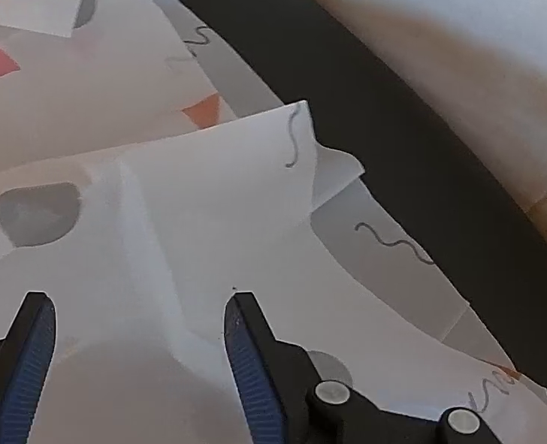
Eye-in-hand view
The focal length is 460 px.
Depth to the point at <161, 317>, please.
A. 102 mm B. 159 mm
B
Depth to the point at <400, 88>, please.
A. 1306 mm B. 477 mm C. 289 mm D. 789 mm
C
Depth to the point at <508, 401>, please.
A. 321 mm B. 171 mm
B
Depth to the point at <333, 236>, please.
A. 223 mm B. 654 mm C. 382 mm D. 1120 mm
A
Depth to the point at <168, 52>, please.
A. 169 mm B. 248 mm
B
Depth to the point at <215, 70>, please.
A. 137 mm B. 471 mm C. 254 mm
C
